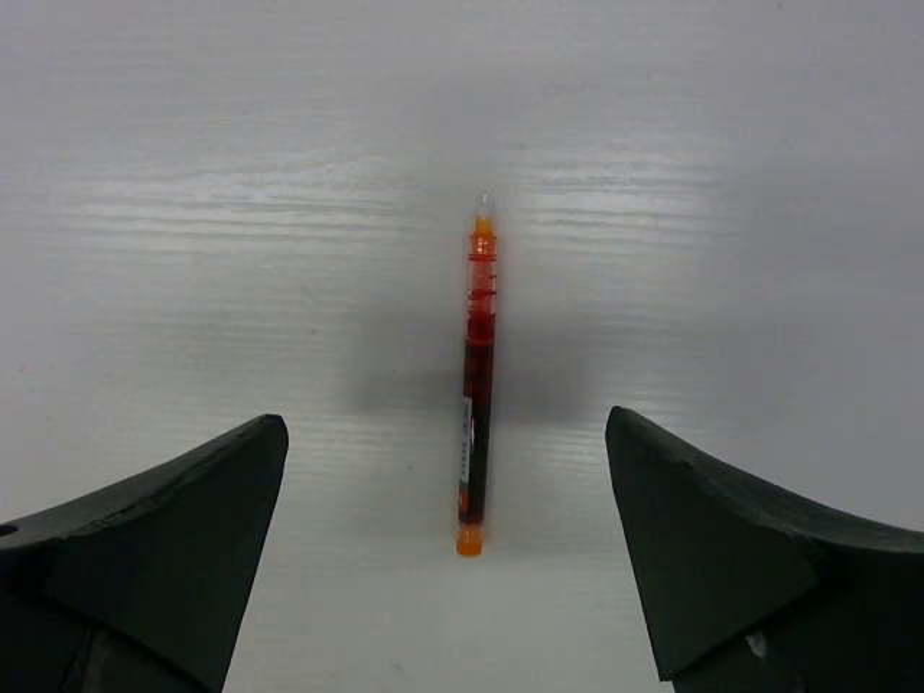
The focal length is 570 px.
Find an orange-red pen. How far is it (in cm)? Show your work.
Location: (477, 390)
Edge pixels: (470, 556), (485, 194)
Size in the image = sqrt((485 - 470)**2 + (556 - 194)**2) = 362 px
True size ~ 12.6 cm
Depth = focal length * true size / size in the image = 570 * 12.6 / 362 = 19.8 cm
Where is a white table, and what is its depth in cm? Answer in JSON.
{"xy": [215, 218], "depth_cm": 18.6}
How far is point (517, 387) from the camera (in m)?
0.194
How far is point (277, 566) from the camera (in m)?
0.211
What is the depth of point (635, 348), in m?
0.191
